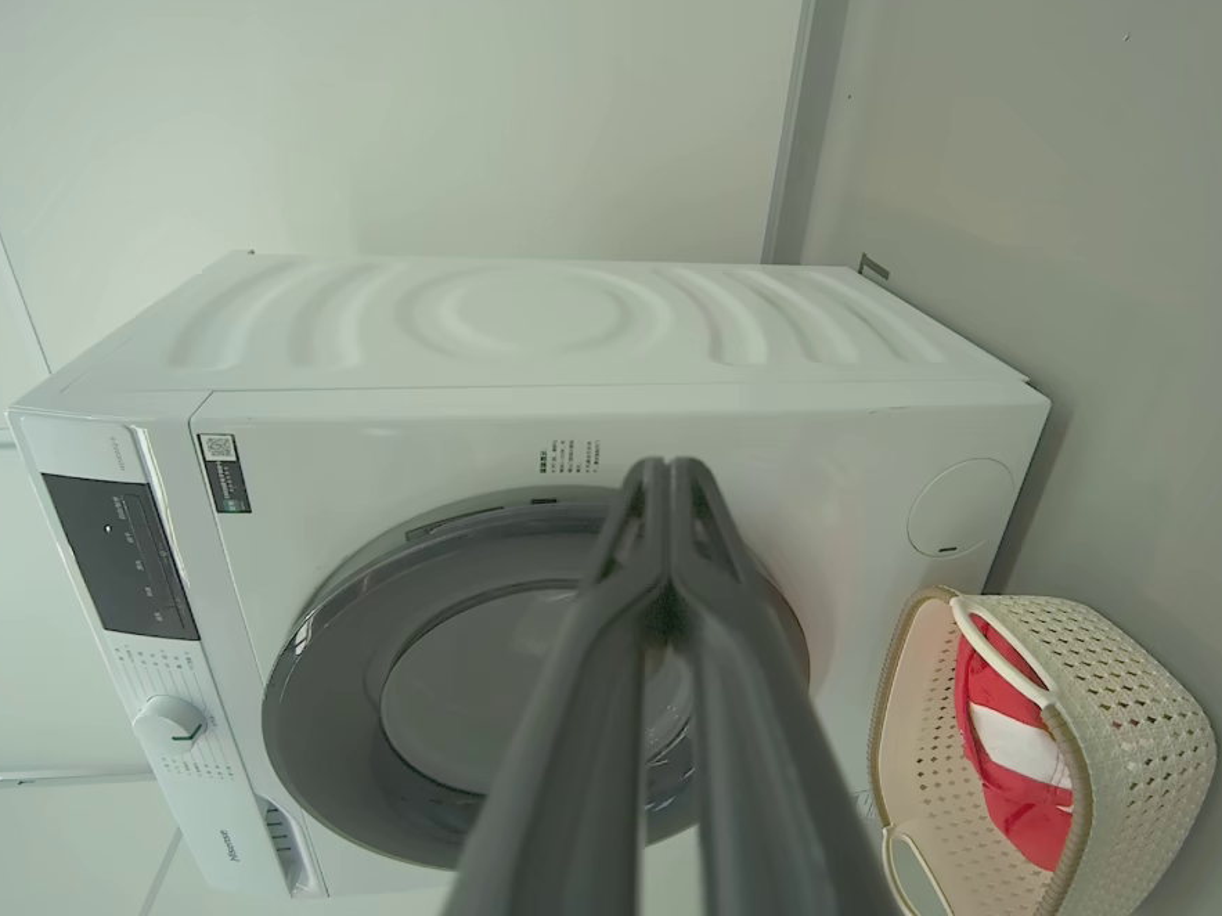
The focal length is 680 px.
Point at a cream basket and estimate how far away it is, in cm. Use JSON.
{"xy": [1127, 724], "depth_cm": 44.9}
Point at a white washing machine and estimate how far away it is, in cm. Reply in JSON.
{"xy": [334, 450], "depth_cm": 47.2}
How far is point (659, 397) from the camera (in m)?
0.532
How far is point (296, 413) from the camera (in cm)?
45.7
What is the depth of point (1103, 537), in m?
0.557
